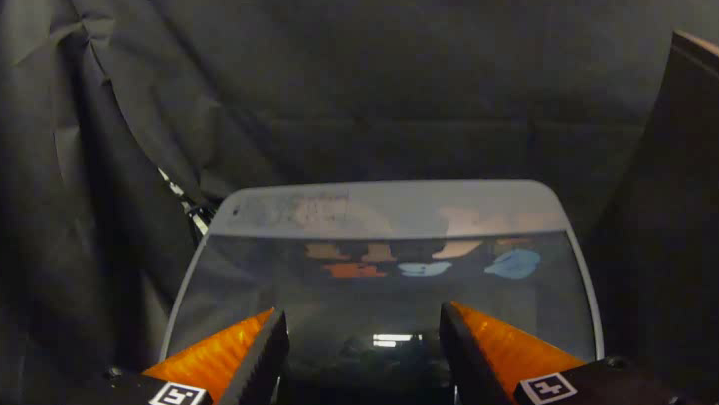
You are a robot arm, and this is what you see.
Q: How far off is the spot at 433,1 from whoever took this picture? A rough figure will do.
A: 38 cm
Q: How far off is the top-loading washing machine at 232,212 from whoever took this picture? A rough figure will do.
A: 32 cm
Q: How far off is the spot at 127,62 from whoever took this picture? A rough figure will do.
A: 44 cm
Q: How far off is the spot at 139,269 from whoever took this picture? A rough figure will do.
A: 61 cm
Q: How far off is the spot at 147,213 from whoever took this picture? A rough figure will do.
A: 63 cm
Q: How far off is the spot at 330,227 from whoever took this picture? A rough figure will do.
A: 30 cm
